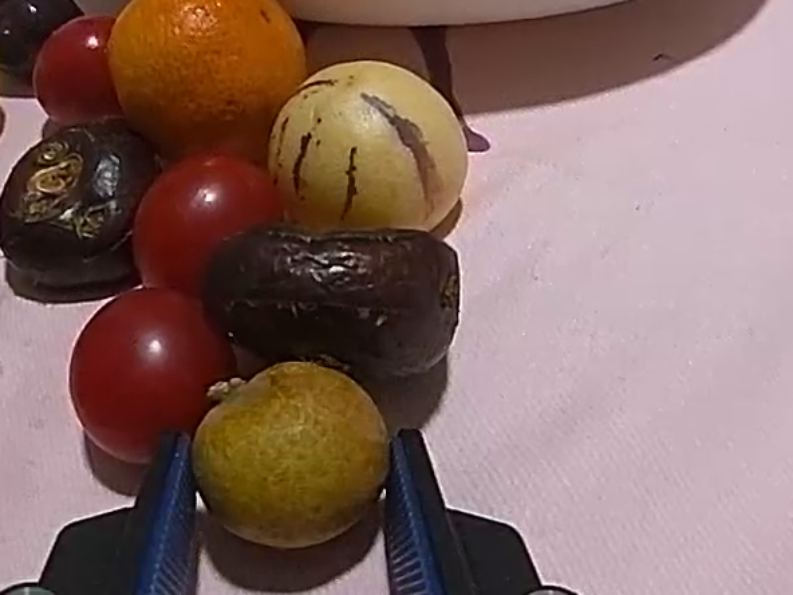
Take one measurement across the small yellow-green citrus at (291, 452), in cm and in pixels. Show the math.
True size ~ 2.7 cm
Edges: (264, 370), (322, 544)
Size in pixels = sqrt((322 - 264)**2 + (544 - 370)**2) = 183 px
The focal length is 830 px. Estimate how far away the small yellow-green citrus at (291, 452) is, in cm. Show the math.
Depth = focal length * true size / size in pixels = 830 * 2.7 / 183 = 12.2 cm
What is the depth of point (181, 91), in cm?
17.0
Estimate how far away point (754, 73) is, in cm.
19.1
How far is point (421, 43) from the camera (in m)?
0.217
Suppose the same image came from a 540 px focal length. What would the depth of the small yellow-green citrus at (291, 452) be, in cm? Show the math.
Depth = focal length * true size / size in pixels = 540 * 2.7 / 183 = 8.0 cm
